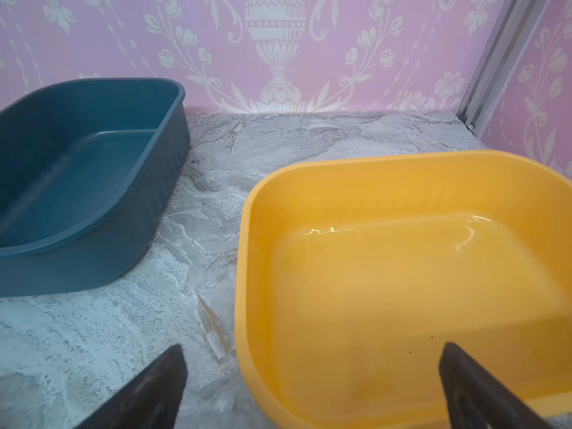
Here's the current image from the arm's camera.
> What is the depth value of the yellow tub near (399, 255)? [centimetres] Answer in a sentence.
The yellow tub near (399, 255) is at a depth of 22.6 cm.
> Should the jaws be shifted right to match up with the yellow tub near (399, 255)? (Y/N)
Y
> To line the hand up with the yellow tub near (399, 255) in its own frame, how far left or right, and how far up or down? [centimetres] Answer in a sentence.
The gripper should go 8.0 cm to the right and 4.7 cm down.
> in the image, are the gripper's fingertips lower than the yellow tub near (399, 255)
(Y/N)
Y.
